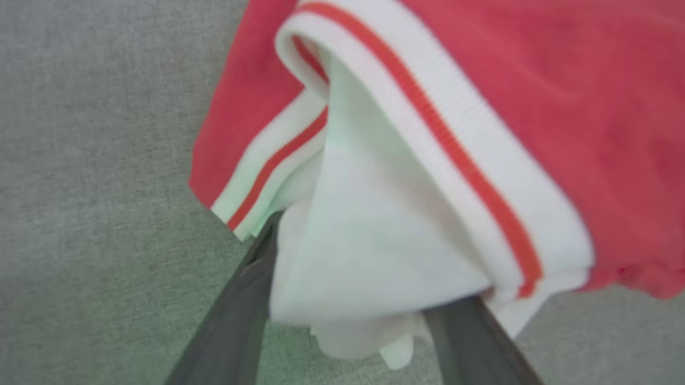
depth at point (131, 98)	14.9 centimetres
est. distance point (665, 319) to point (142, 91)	28.9 centimetres
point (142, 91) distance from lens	15.0 centimetres
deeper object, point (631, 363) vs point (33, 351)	point (631, 363)
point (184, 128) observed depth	14.7 centimetres
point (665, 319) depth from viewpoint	15.4 centimetres
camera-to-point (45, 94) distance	14.9 centimetres
